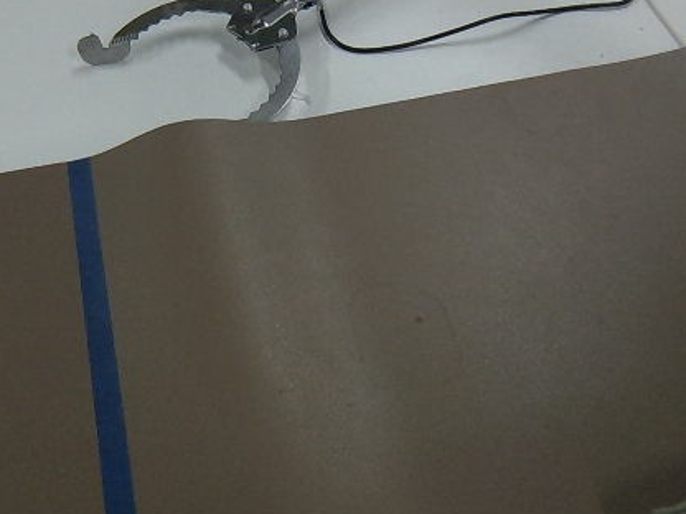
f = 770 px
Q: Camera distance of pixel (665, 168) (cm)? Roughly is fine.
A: 35 centimetres
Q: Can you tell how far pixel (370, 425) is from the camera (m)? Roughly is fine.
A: 0.27 metres
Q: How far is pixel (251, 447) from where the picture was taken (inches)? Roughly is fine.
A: 11 inches
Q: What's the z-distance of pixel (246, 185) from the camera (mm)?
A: 336 millimetres
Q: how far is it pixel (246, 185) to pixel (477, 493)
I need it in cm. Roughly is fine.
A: 16 centimetres
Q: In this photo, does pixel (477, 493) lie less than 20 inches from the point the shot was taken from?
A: yep
